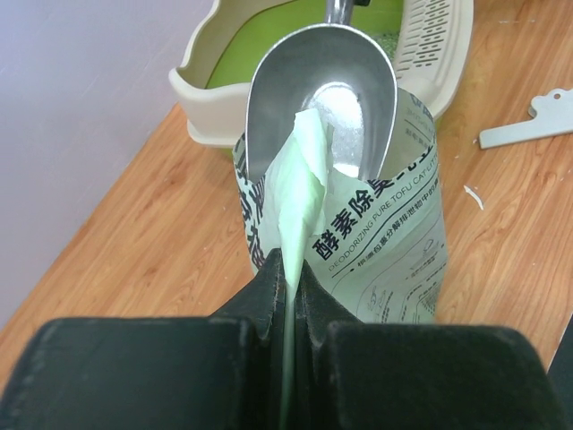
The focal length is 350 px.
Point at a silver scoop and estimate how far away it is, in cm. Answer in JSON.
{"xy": [327, 66], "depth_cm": 19.0}
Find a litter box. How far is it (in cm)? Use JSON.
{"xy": [424, 35], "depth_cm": 37.4}
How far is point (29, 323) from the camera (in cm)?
58.8
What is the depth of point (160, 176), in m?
0.619
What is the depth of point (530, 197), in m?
0.338
